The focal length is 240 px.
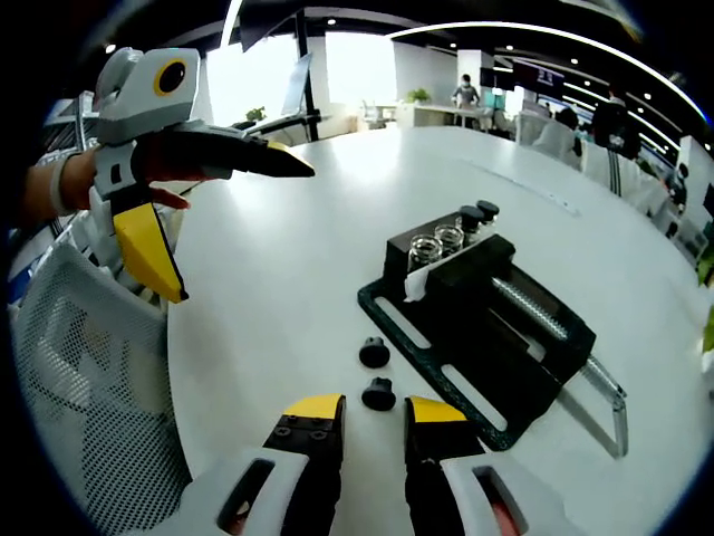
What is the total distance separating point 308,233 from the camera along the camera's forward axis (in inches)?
10.18

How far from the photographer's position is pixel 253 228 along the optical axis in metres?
0.281

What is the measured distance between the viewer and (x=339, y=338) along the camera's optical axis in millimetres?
161

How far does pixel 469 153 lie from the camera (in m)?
0.514

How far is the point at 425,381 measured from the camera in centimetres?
13.5

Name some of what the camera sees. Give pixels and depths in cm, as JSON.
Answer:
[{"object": "vise", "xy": [492, 324], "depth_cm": 13.1}, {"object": "table", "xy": [279, 247], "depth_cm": 24.4}]

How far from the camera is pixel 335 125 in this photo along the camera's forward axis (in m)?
3.826

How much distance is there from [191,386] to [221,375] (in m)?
0.031

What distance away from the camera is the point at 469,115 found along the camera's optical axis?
2.796m

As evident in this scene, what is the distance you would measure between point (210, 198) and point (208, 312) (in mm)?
362

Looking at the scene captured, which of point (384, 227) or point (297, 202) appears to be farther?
point (297, 202)

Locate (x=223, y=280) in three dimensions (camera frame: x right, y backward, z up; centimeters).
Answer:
(-14.9, -21.1, 0.2)

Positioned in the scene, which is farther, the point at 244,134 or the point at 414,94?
the point at 414,94

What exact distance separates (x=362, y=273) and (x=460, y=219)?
3.72 inches

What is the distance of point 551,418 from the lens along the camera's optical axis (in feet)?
0.333

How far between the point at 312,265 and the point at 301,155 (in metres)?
0.482

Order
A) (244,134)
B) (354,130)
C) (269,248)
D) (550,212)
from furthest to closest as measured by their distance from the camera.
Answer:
(354,130)
(550,212)
(269,248)
(244,134)

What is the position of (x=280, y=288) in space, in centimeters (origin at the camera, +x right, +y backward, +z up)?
(-7.7, -19.8, -0.5)
